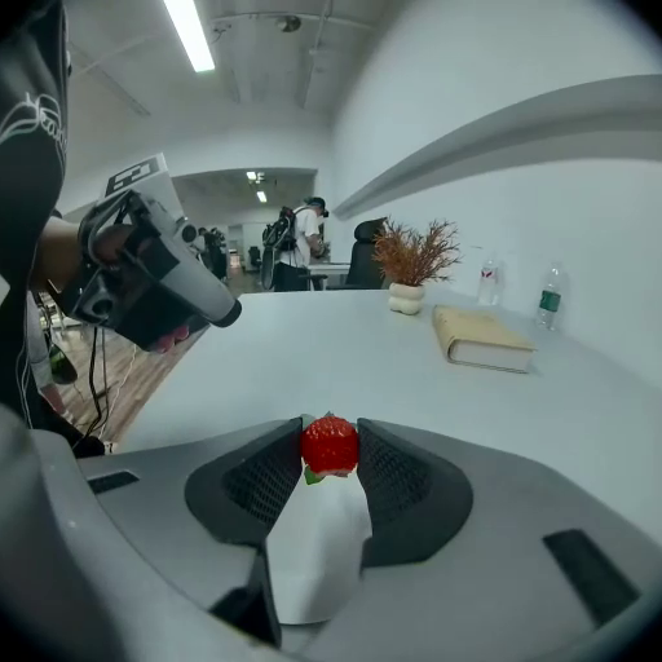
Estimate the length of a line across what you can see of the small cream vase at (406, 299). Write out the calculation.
Physical size ≈ 9.1 cm
Opposite edges: (389, 297), (421, 301)
Size in pixels = √((421 − 389)² + (301 − 297)²) = 32 px
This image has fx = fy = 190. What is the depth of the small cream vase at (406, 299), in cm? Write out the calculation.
Depth = focal length × physical size ÷ size in pixels = 190 × 9.1 ÷ 32 = 54.0 cm
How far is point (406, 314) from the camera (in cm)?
53.2
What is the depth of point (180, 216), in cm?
14.5
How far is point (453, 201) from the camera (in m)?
0.795
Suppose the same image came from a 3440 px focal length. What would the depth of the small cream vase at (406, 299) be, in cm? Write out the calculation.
Depth = focal length × physical size ÷ size in pixels = 3440 × 9.1 ÷ 32 = 978.2 cm
